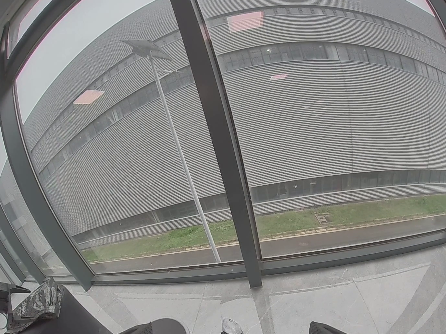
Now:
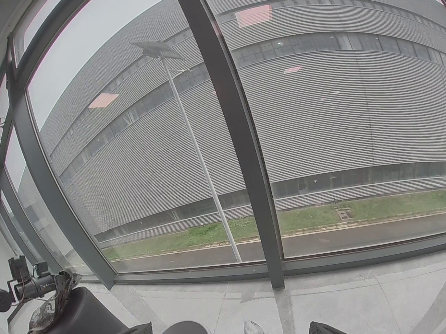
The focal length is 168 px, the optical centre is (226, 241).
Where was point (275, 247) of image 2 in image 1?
[253, 248]
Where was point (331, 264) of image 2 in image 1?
[307, 264]
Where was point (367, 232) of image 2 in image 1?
[342, 234]
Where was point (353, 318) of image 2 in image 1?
[328, 315]
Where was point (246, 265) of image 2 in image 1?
[225, 265]
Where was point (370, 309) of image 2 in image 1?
[345, 307]
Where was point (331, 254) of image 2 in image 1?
[307, 255]
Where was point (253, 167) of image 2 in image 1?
[233, 170]
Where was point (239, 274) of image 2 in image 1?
[218, 275]
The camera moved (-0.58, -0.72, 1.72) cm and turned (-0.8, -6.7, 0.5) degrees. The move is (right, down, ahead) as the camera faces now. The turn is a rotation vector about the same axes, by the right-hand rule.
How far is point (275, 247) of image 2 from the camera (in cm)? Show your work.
In image 1: (253, 248)
Lens distortion: small
Without the rotation = (253, 248) rotated by (0.8, 6.7, -0.5) degrees = (274, 245)
Shift in y = 245 − 247 = -2 px, too small to triangulate
Depth ≈ 65.6 cm
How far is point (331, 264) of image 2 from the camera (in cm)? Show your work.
In image 1: (307, 264)
Lens distortion: too large to triangulate
Depth ≈ 70.6 cm
